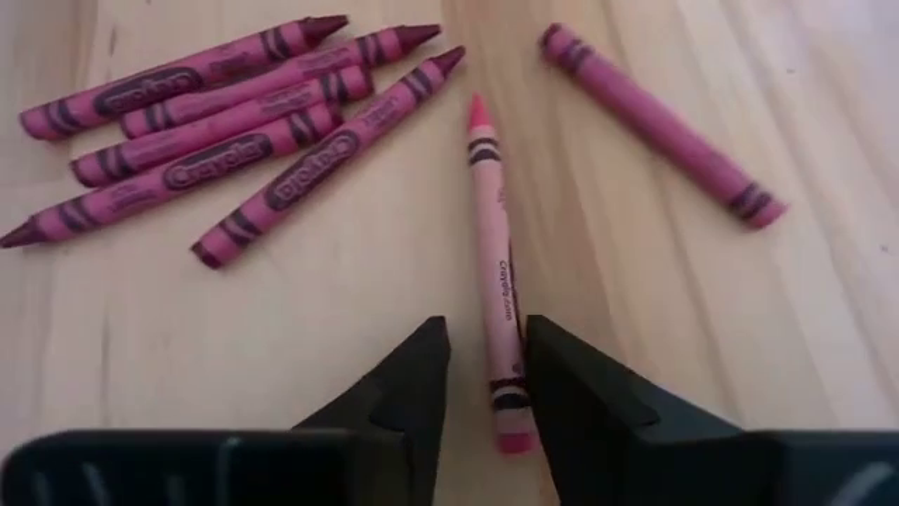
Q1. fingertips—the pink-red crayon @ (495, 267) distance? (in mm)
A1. 18 millimeters.

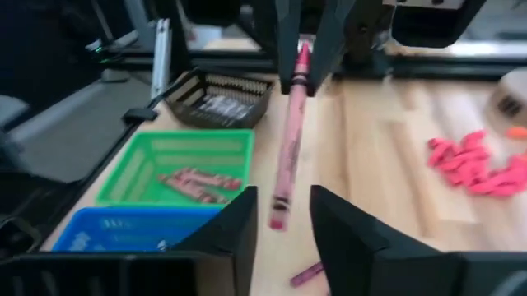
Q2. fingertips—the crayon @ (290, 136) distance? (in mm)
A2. 25 millimeters.

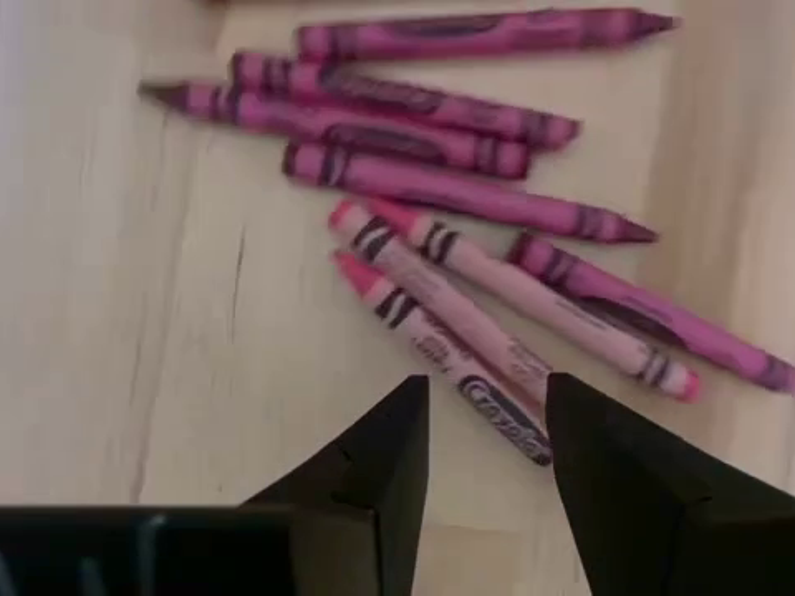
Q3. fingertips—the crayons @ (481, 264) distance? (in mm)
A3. 34 millimeters.

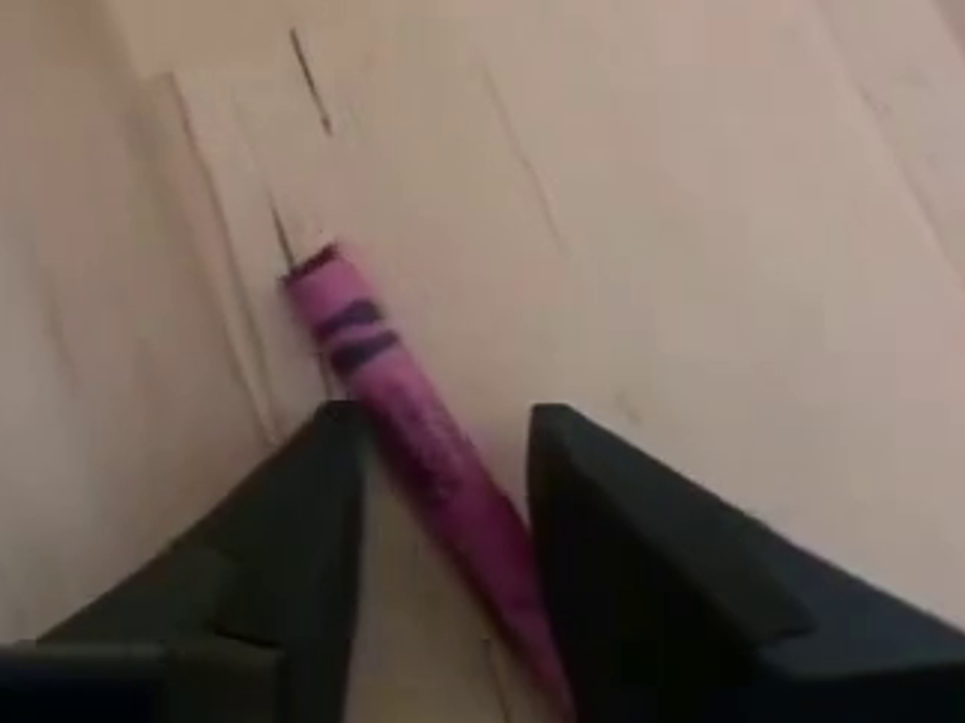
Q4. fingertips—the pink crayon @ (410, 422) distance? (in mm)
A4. 6 millimeters.

